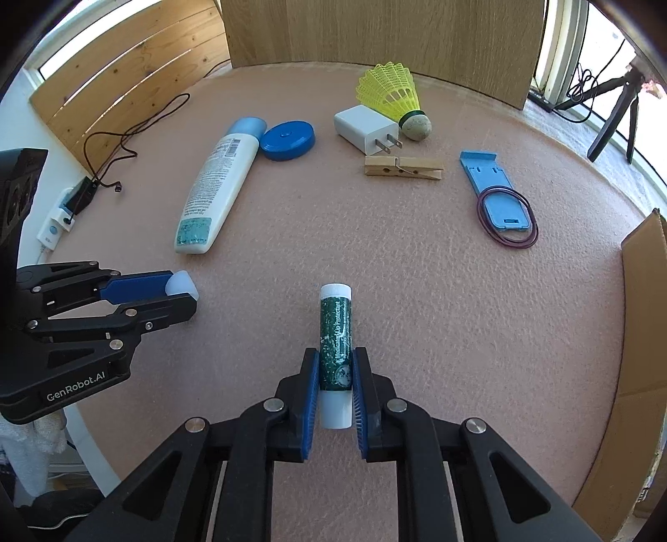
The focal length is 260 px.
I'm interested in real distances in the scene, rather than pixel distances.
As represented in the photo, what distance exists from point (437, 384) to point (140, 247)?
0.272 m

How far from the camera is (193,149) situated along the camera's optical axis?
244 mm

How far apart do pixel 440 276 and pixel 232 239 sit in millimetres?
147

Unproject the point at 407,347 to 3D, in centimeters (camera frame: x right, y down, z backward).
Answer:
(4.0, 3.2, -13.4)

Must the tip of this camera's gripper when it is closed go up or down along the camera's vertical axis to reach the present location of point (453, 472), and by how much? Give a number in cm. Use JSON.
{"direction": "down", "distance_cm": 2.2}

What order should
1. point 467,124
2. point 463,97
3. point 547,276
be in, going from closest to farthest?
point 547,276, point 467,124, point 463,97

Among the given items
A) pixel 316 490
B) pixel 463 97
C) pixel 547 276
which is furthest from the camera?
pixel 463 97

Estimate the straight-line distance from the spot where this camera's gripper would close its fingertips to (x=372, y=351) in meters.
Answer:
0.021

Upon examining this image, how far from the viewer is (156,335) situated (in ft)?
0.520

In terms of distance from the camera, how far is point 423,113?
173mm

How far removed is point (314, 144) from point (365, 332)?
0.172 m

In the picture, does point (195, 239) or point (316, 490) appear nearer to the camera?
point (316, 490)

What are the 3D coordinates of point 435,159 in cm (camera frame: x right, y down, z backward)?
(8.3, -10.7, -18.1)

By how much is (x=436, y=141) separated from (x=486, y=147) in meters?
0.051

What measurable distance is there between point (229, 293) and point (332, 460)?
122 millimetres

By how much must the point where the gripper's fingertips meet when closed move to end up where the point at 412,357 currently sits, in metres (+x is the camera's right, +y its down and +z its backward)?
(0.041, 0.000, -0.003)

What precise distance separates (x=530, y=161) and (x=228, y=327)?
0.298 m

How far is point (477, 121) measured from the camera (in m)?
0.198

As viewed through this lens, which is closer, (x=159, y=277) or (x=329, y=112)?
(x=159, y=277)

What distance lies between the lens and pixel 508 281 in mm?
138

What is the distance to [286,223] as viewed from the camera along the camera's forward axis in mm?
176

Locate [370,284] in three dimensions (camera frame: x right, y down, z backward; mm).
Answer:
(21, -2, -150)

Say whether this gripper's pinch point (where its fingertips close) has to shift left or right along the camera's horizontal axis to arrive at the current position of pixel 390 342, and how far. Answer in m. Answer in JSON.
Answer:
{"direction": "right", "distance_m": 0.029}

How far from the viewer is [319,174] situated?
7.48 inches

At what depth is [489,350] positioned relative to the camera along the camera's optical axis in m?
0.126

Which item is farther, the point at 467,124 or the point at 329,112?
the point at 329,112

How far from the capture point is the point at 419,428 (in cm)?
6.6
